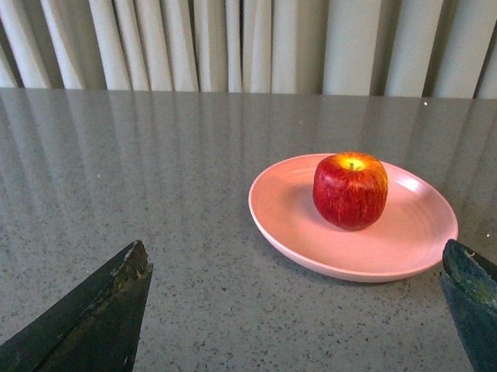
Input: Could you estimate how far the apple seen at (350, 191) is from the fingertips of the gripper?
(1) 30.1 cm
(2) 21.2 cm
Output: (2) 21.2 cm
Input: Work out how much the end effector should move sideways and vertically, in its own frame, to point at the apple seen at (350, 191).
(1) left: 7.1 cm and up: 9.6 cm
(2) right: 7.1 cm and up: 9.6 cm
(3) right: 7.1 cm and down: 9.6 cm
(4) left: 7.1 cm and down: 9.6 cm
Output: (3) right: 7.1 cm and down: 9.6 cm
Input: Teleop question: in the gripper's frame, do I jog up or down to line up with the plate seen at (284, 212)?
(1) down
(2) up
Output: (1) down
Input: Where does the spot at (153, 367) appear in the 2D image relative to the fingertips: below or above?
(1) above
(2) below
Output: (2) below
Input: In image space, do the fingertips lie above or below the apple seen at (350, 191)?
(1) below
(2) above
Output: (1) below
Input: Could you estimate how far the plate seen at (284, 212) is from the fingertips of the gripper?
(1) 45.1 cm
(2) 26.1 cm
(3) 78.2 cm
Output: (2) 26.1 cm
